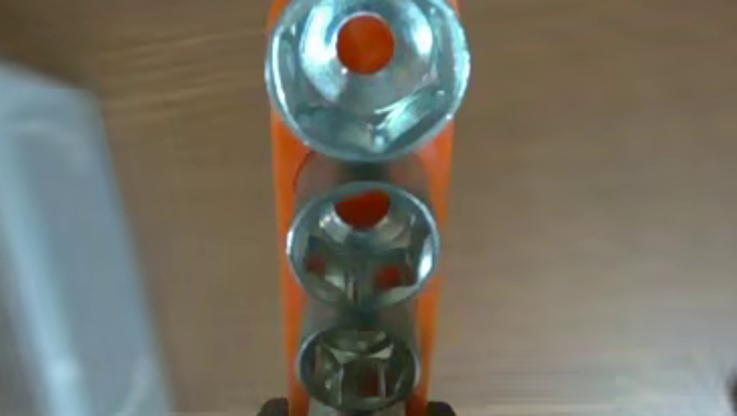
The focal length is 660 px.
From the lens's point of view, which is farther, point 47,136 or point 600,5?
point 47,136

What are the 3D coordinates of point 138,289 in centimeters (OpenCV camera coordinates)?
(-10.6, 3.8, 30.0)

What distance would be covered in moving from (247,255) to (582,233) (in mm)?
147

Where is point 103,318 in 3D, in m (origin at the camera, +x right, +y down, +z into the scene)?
(-0.123, 0.051, 0.302)

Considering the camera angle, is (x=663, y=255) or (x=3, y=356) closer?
(x=663, y=255)

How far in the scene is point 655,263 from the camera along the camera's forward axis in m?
0.282

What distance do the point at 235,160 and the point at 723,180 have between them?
0.209 metres

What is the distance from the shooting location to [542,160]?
0.923ft

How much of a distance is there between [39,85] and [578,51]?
241 mm

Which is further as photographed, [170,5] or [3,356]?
[3,356]

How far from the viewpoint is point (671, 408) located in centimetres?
28.7

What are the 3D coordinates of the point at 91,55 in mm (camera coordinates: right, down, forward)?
(-126, -69, 292)

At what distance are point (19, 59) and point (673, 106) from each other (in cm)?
29.0

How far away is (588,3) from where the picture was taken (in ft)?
0.900

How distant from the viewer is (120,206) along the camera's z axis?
0.974ft

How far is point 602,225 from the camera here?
282mm

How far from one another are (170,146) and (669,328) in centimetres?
23.2

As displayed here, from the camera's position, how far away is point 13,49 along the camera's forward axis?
0.294 meters

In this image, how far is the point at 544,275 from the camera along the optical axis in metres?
0.286

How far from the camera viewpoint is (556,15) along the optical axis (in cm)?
27.6

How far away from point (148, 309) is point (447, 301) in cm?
13.6
